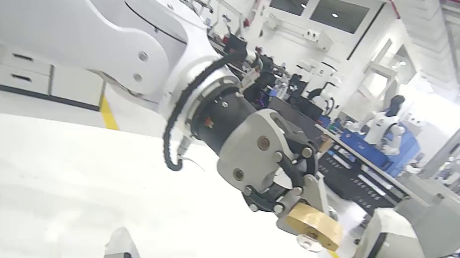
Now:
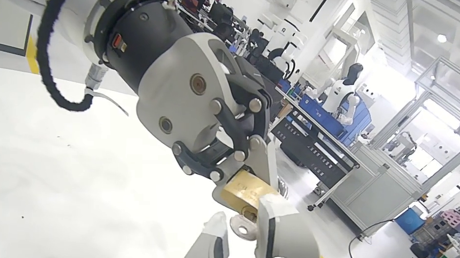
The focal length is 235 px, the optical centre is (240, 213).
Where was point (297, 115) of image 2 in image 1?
[339, 149]
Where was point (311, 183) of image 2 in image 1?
[357, 216]
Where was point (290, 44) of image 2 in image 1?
[328, 84]
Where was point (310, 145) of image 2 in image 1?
[353, 177]
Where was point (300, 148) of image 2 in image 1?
[344, 181]
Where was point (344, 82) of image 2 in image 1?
[386, 114]
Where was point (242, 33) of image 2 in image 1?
[282, 78]
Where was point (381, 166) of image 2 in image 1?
[435, 196]
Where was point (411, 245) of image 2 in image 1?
out of view
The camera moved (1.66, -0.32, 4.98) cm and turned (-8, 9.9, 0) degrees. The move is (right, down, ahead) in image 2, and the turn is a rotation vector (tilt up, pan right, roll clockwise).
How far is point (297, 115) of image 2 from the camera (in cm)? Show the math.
In image 1: (339, 149)
Lens distortion: small
Corrected for the turn = (339, 149) rotated by (8, -9.9, 0) degrees = (297, 117)
Disparity in y = 117 - 115 = 2 px, too small to triangulate
Depth by eye ~ 273.2 cm
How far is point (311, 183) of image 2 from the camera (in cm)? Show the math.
In image 1: (357, 216)
Lens distortion: small
Corrected for the turn = (357, 216) rotated by (8, -9.9, 0) degrees = (311, 184)
Disparity in y = 184 - 183 = 1 px, too small to triangulate
Depth by eye ~ 342.0 cm
